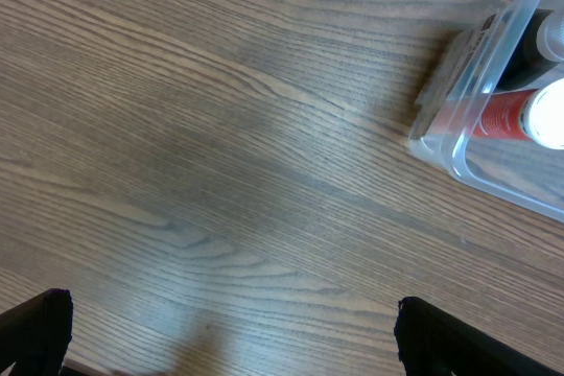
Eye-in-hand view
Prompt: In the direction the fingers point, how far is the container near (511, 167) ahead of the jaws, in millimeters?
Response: approximately 208 mm

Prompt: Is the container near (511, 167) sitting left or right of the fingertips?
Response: right

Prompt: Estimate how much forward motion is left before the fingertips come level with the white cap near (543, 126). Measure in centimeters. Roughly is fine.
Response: approximately 9 cm

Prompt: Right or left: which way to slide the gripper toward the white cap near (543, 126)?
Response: right

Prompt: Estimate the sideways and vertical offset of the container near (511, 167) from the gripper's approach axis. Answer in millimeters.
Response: right: 248 mm, down: 42 mm

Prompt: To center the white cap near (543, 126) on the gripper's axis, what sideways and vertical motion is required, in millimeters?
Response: right: 153 mm, up: 27 mm

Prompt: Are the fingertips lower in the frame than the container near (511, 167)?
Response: yes

